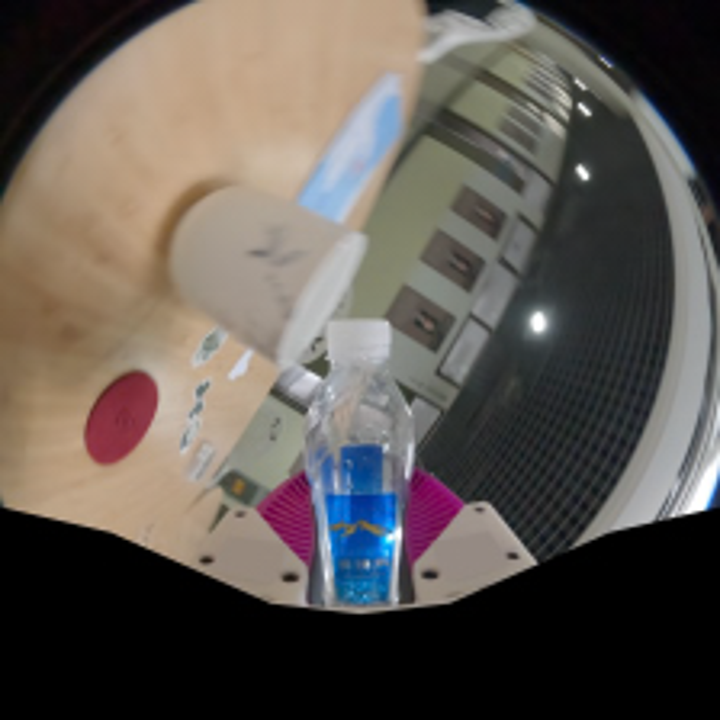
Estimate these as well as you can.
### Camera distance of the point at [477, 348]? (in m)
3.644 m

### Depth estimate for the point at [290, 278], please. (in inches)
5.5 in

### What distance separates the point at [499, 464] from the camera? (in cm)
216.6 cm

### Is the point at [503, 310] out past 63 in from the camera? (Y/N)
Y

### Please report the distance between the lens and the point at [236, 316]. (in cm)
15.1 cm

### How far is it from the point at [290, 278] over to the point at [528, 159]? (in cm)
494.5 cm

